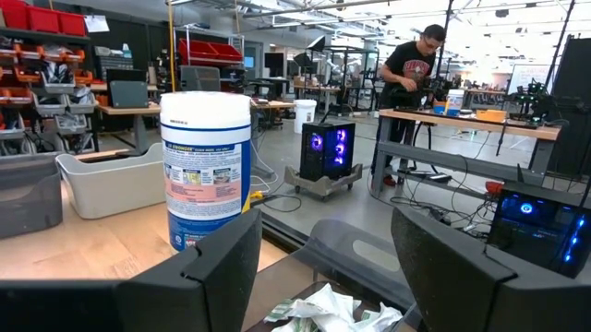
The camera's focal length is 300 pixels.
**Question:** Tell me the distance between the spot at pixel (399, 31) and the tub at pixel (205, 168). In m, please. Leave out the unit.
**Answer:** 5.40

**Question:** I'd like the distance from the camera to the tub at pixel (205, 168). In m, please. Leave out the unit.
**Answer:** 0.35

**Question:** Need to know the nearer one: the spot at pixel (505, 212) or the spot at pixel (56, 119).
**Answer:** spot at pixel (505, 212)

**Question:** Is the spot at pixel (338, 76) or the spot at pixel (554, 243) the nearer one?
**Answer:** spot at pixel (554, 243)

